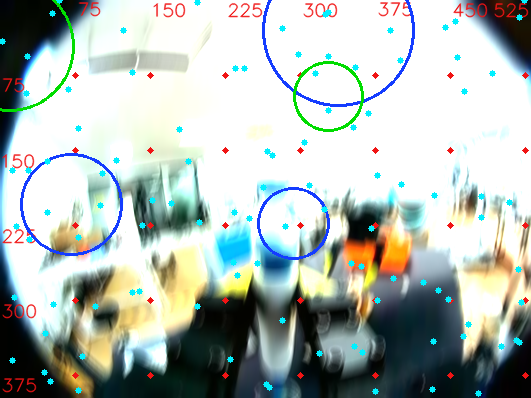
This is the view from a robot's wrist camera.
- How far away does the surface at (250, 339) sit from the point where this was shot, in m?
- ~0.32 m.
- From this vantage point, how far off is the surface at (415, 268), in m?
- ~0.48 m.
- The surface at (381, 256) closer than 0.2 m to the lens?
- No.
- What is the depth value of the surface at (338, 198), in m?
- ~2.71 m.
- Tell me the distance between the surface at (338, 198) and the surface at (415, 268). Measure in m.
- ~2.31 m.
